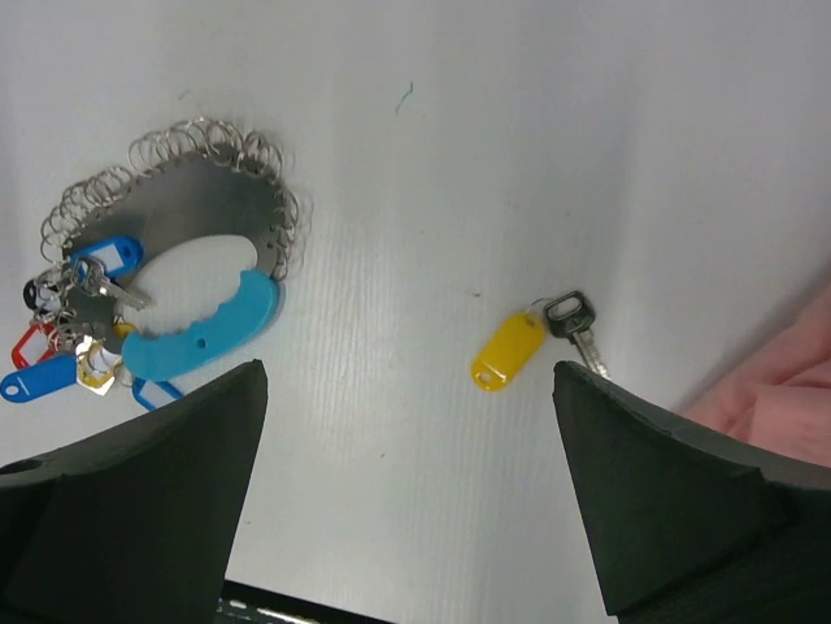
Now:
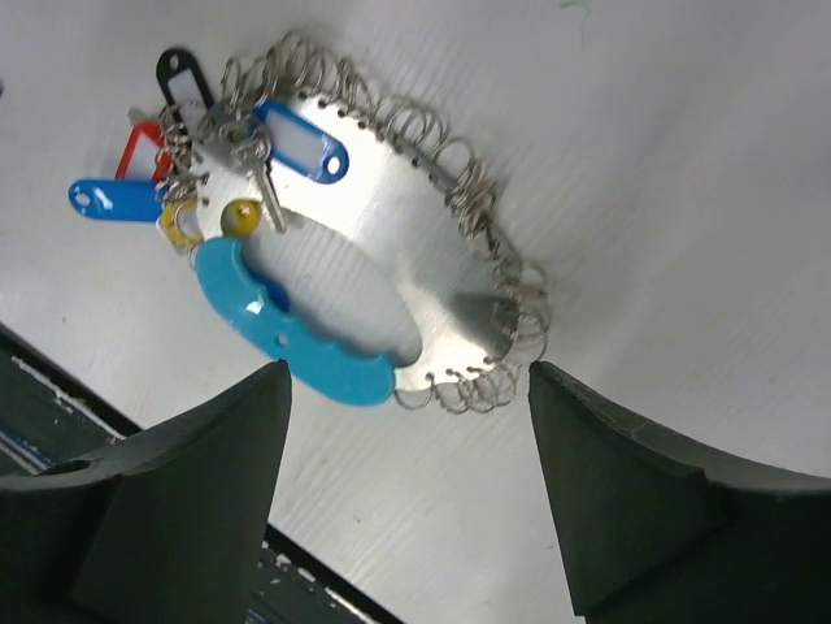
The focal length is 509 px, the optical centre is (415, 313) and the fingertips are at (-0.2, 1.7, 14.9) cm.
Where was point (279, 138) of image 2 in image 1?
[102, 259]
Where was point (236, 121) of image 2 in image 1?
[70, 274]
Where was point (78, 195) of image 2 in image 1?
[7, 389]
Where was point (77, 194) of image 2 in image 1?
[6, 388]
